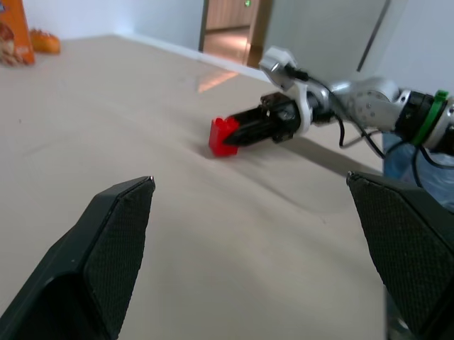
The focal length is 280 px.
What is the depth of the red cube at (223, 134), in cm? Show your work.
True size ≈ 4.9 cm
Endpoints: (222, 156), (225, 118)
Apparent size = √((225 - 222)² + (156 - 118)²) = 38 px
Depth = focal length · true size / apparent size = 280 · 4.9 / 38 = 36.1 cm
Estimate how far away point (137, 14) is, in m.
0.866
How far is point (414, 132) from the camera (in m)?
0.334
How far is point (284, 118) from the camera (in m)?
0.348
